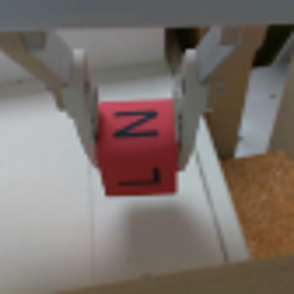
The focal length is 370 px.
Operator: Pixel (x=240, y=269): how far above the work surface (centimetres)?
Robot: 6.7 centimetres.
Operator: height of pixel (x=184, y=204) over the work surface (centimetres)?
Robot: 0.0 centimetres.
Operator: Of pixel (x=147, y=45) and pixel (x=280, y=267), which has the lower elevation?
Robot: Pixel (x=147, y=45).
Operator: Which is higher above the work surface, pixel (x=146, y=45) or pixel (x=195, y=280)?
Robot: Pixel (x=195, y=280).
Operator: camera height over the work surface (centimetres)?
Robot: 19.9 centimetres.
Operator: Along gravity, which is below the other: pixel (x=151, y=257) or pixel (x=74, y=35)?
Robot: Pixel (x=151, y=257).
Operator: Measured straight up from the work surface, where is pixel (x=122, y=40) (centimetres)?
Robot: 2.6 centimetres.
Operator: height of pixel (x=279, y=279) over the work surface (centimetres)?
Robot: 6.6 centimetres.
